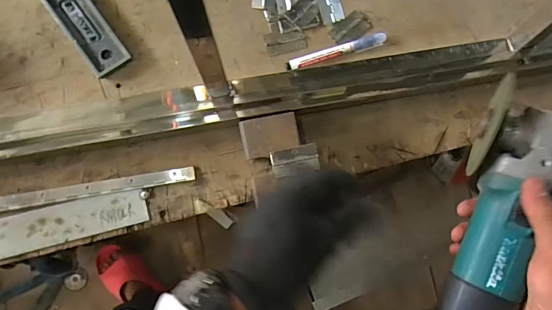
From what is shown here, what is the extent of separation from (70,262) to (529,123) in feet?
4.065

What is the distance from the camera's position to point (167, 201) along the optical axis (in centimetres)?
51.8

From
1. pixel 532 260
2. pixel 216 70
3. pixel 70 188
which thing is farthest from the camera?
pixel 70 188

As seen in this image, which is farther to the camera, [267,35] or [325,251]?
[267,35]

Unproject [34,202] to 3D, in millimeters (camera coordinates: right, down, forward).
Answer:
(-280, 55, 508)

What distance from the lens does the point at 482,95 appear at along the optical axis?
1.727 ft

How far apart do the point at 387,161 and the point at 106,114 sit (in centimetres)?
35.7

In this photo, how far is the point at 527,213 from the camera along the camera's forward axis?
1.026 ft

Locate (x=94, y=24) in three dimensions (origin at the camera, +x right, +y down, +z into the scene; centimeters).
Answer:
(-22.0, -16.0, 51.8)

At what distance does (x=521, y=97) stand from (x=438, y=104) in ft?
0.397

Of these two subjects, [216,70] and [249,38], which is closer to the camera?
[216,70]

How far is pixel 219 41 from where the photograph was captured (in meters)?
0.528

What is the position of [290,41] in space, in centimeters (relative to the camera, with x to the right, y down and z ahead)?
(2.1, -14.9, 52.7)

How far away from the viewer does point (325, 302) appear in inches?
25.11

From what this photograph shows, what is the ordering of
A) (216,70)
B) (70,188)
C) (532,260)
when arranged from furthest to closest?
(70,188), (216,70), (532,260)

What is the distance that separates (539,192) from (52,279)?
129.3 cm

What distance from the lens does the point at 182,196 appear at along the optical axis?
0.517 m

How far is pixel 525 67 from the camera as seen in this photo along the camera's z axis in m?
0.508

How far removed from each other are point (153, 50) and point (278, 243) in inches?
12.81

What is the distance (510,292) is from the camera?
0.329 metres

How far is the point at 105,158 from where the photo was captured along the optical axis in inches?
20.46

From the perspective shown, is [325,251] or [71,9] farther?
[71,9]

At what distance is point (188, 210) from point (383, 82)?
29.1cm
